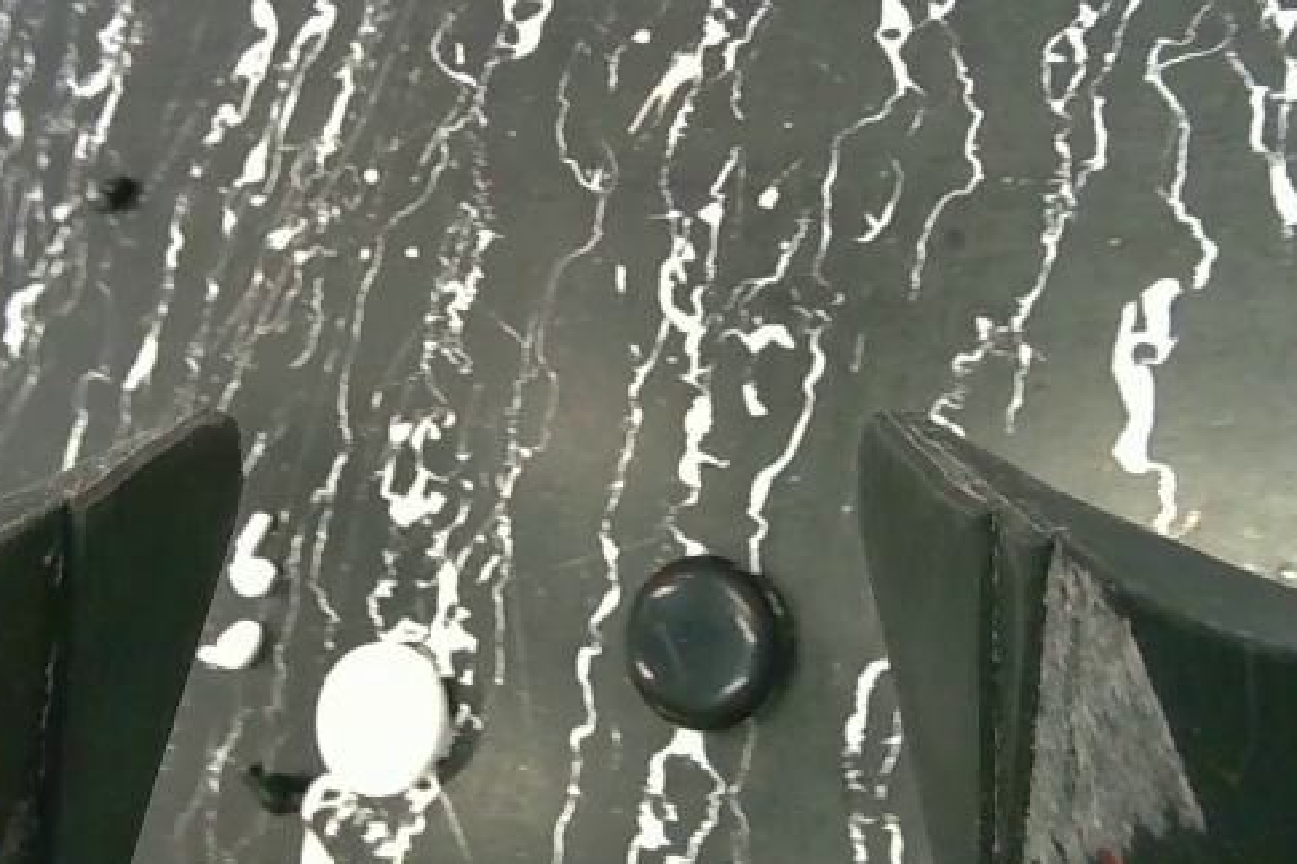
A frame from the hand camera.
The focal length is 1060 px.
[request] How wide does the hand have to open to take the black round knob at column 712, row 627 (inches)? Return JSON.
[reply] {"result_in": 1.9}
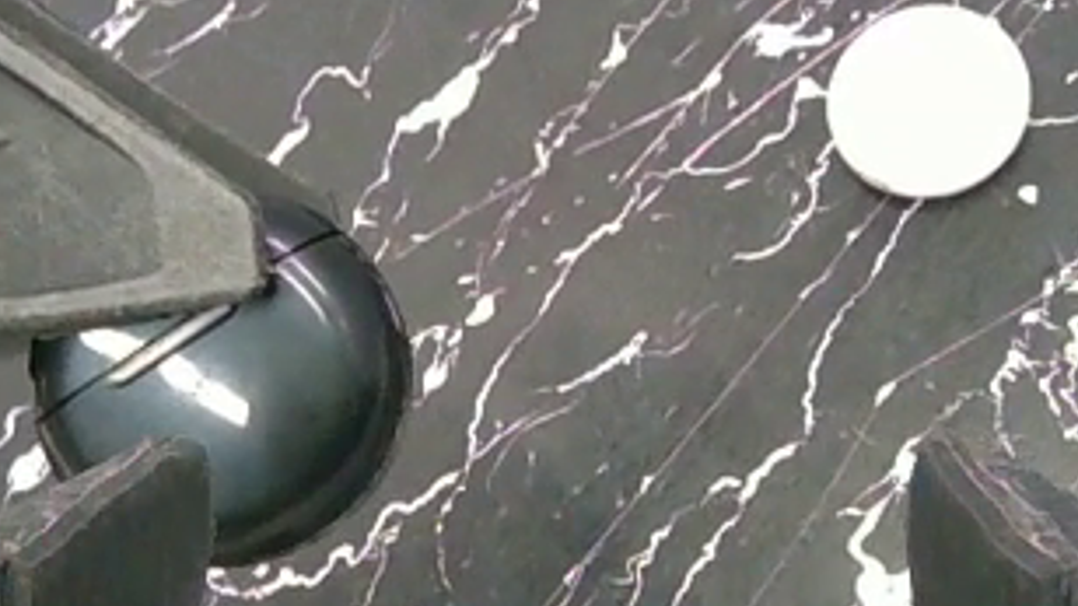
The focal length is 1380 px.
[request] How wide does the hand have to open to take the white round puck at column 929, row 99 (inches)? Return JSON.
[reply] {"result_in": 2.0}
